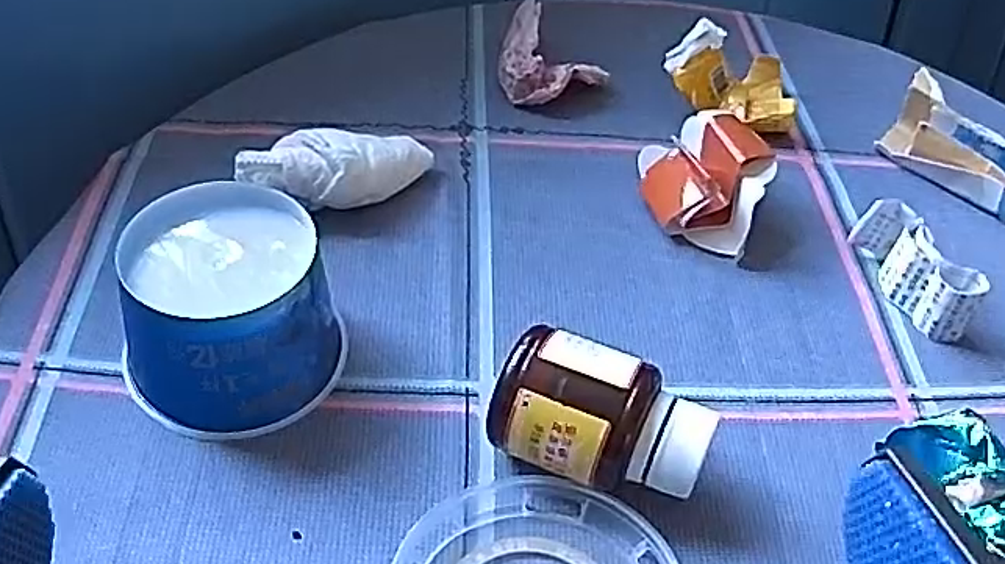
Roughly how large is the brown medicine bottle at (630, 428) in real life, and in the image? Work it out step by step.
Physical size ≈ 6.9 cm
Endpoints: (497, 379), (705, 456)
Size in the image = √((705 − 497)² + (456 − 379)²) = 222 px
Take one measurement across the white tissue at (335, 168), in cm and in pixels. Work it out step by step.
Physical size ≈ 8.5 cm
Endpoints: (235, 168), (429, 168)
Size in the image = 429 − 235 = 194 px
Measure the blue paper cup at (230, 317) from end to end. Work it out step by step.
Physical size ≈ 9.2 cm
Endpoints: (218, 181), (242, 436)
Size in the image = √((242 − 218)² + (436 − 181)²) = 256 px
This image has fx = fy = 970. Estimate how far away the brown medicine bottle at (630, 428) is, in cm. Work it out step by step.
Depth = focal length × physical size / size in the image = 970 × 6.9 / 222 = 30.1 cm
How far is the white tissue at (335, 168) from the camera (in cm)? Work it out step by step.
Depth = focal length × physical size / size in the image = 970 × 8.5 / 194 = 42.5 cm
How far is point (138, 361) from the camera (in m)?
0.323
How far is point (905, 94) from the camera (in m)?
0.465
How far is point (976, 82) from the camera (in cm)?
146.6
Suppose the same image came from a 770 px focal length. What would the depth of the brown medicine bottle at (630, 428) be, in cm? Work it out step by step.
Depth = focal length × physical size / size in the image = 770 × 6.9 / 222 = 23.9 cm
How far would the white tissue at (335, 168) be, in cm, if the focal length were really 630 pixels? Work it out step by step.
Depth = focal length × physical size / size in the image = 630 × 8.5 / 194 = 27.6 cm
